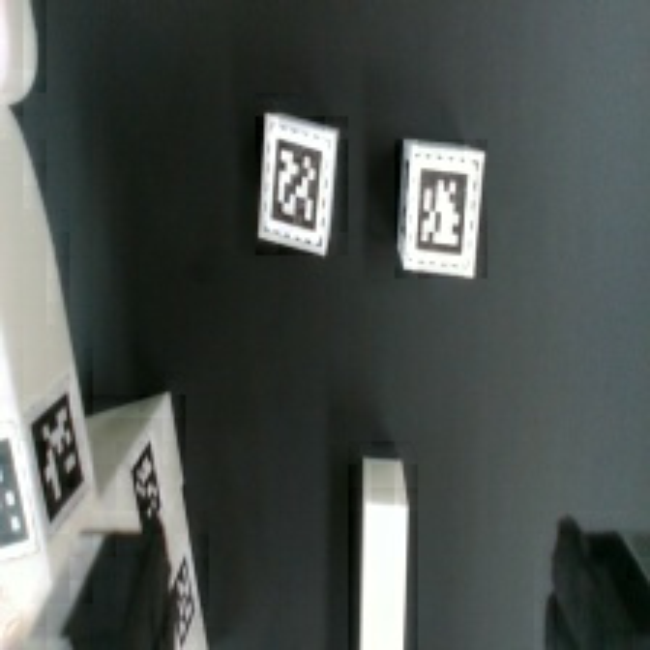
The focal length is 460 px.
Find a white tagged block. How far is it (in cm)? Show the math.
Pixel: (300, 166)
Opposite edges: (263, 181), (332, 186)
Span in pixels = √((332 - 263)² + (186 - 181)²) = 69 px
True span ≈ 3.1 cm
Depth = focal length × true span / span in pixels = 460 × 3.1 / 69 = 20.7 cm
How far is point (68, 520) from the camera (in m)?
0.161
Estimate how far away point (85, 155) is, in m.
0.233
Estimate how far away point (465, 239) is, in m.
0.201
